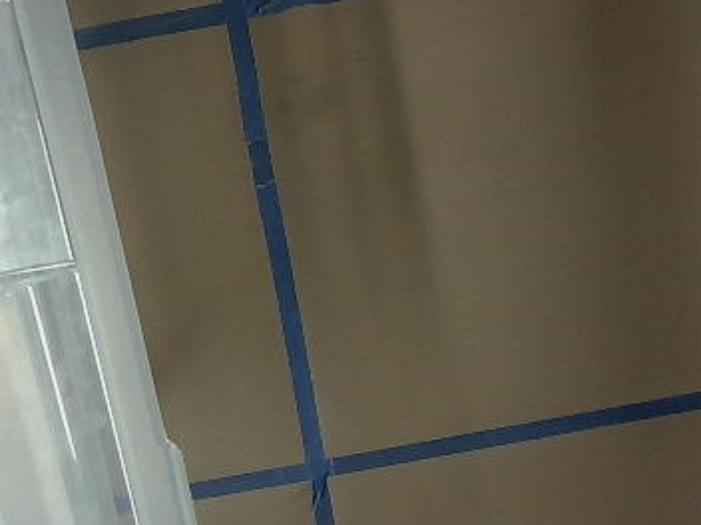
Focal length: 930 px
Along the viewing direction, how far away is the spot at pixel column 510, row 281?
47.3 centimeters.
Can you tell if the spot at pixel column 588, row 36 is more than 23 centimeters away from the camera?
Yep.
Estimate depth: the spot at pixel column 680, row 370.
49.5 centimeters.
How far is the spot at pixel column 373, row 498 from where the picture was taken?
49.6 centimeters.
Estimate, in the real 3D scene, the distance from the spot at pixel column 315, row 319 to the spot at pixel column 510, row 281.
10.0 centimeters.
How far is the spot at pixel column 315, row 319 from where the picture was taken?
46.7 centimeters.
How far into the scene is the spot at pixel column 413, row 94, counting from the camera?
44.3 centimeters.
